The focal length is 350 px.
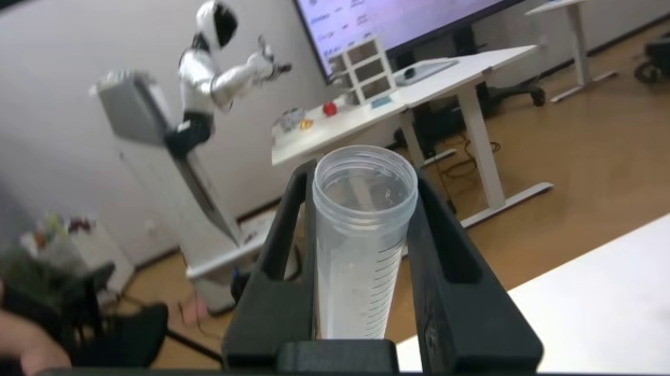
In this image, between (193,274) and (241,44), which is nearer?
(193,274)

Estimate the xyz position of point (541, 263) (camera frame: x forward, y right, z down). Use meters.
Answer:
(1.334, 0.783, 0.287)

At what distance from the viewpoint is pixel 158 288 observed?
8.454ft

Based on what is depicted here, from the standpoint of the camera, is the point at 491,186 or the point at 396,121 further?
the point at 396,121

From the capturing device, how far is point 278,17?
274.9 cm

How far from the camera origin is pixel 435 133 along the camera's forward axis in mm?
2923

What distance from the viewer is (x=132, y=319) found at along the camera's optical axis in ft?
4.177

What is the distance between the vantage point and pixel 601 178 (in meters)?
1.659

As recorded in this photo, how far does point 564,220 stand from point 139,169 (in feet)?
6.418

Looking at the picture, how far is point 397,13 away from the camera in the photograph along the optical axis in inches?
102.40

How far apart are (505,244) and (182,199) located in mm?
1538

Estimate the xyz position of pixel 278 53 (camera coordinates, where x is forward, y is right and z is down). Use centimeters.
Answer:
(283.4, -45.9, -110.1)

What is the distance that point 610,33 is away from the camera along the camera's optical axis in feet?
11.237

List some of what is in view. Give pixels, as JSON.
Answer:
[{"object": "clear graduated tube", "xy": [355, 254]}]

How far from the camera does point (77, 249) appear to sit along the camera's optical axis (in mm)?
2465

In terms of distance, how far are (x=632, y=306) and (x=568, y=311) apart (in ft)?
0.160

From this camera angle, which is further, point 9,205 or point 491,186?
point 9,205

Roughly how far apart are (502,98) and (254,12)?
216.1 cm
